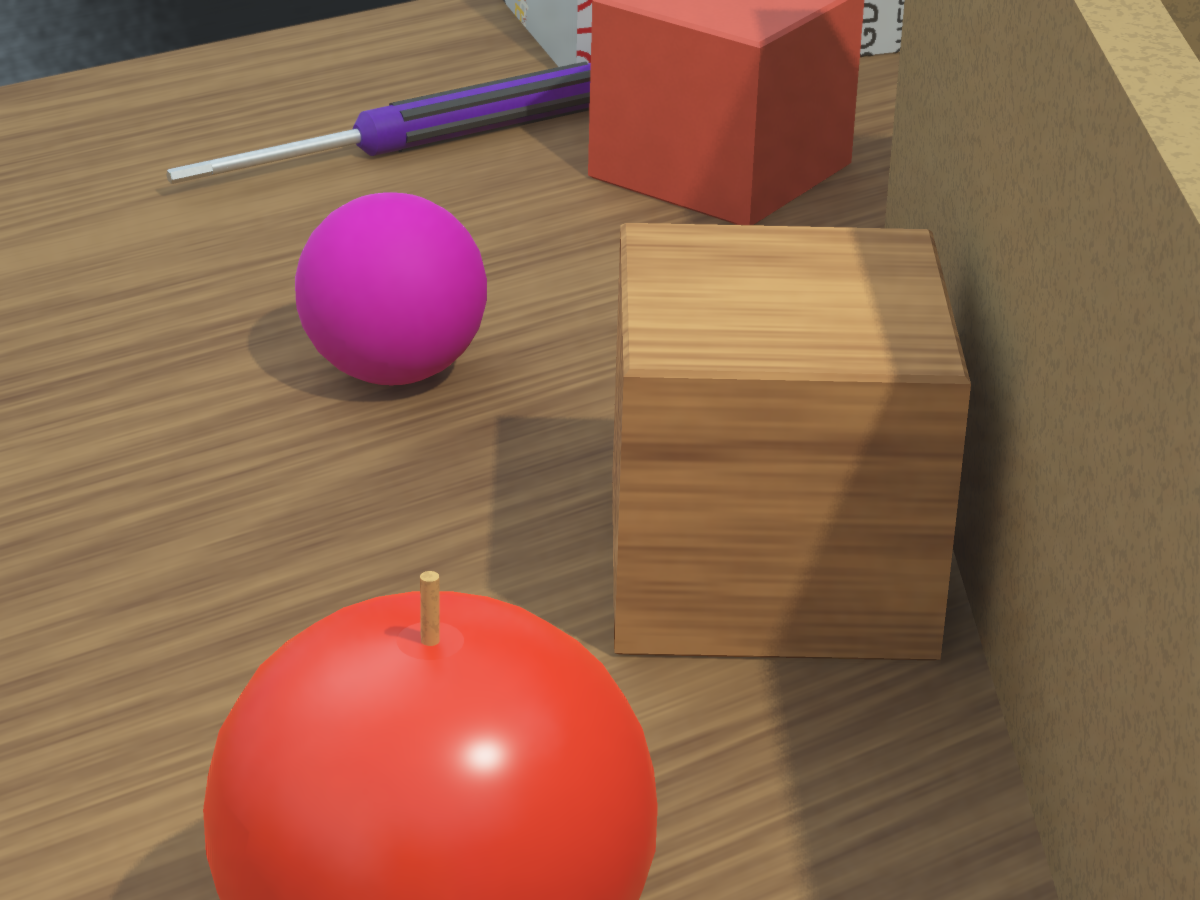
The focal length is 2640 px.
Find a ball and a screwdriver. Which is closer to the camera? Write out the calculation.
Ball: pixel (391, 288), depth ≈ 50.0 cm
Screwdriver: pixel (432, 119), depth ≈ 61.7 cm
Depths: 50.0 < 61.7
Closer to the camera: ball
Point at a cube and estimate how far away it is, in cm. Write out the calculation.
Pixel: (784, 442)
Endpoints: (786, 657), (795, 226)
Size in the image = sqrt((795 - 786)^2 + (657 - 226)^2) = 431 px
Real size ≈ 7.6 cm
Depth = focal length * real size / size in the image = 2640 * 7.6 / 431 = 46.6 cm
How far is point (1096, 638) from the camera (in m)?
0.37
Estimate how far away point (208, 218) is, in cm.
58.7
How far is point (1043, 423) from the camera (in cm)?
40.3
